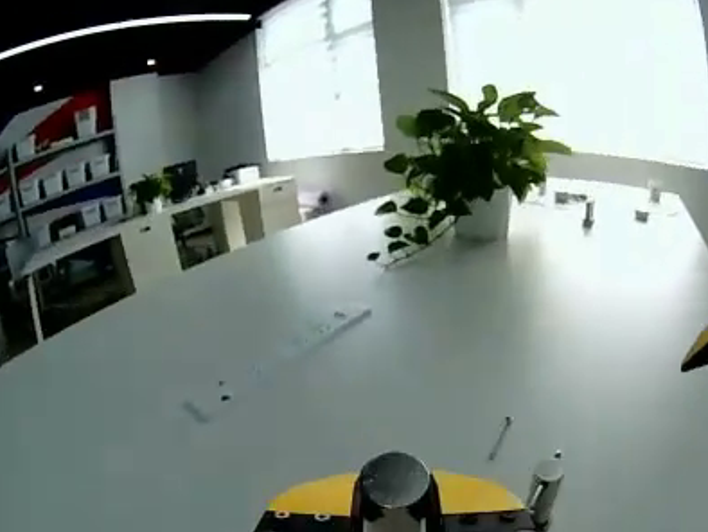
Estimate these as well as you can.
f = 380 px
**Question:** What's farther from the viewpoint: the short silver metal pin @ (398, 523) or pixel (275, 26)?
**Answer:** Pixel (275, 26).

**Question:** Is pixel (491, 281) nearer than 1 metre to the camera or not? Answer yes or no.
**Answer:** Yes.

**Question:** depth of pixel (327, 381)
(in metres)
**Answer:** 0.42 metres.

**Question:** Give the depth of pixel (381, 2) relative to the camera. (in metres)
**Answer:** 2.56 metres.

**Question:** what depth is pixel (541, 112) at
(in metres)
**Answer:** 0.71 metres.

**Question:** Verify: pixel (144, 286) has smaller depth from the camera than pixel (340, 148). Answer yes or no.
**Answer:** Yes.

